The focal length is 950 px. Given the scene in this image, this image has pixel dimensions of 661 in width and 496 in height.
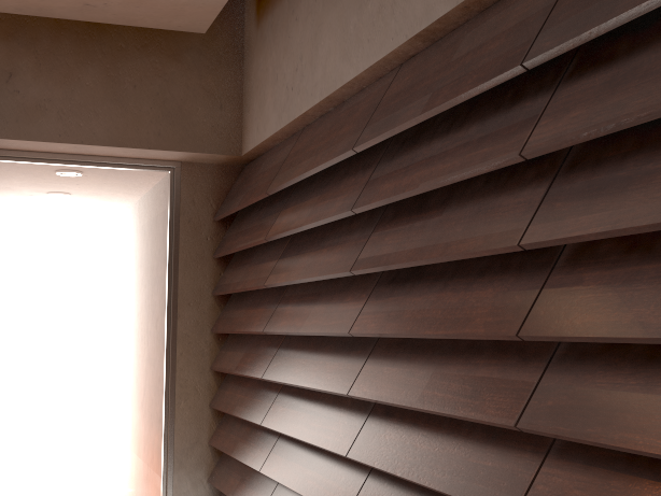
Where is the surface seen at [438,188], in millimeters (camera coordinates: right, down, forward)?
(296, -162, 2694)

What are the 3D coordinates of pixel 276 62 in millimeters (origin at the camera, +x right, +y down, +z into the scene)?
(-236, -792, 4153)

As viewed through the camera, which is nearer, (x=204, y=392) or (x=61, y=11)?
(x=61, y=11)

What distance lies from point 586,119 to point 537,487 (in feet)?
2.44

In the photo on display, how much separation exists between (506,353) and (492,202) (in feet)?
1.17

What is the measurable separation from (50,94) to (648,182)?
3.27 metres

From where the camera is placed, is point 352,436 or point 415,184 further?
point 352,436

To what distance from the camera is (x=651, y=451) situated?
1.61m

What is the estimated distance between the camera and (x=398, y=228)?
279 cm

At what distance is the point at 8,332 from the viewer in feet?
14.7

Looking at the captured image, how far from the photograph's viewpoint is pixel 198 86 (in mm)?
4611

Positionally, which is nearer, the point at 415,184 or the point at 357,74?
the point at 415,184

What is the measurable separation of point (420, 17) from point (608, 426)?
1429 mm

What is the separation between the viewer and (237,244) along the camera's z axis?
4374 mm

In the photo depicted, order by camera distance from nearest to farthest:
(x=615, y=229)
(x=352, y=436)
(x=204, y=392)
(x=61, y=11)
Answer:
(x=615, y=229) < (x=352, y=436) < (x=61, y=11) < (x=204, y=392)

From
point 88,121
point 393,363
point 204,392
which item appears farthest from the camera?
point 204,392

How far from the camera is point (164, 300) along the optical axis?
4756mm

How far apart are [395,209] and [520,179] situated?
73cm

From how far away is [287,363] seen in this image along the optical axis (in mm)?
3654

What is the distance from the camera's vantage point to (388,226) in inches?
114

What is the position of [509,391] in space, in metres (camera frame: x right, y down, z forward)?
(0.39, 0.31, 2.11)

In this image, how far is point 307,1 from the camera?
3.78 metres

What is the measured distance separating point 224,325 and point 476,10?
2.39 m
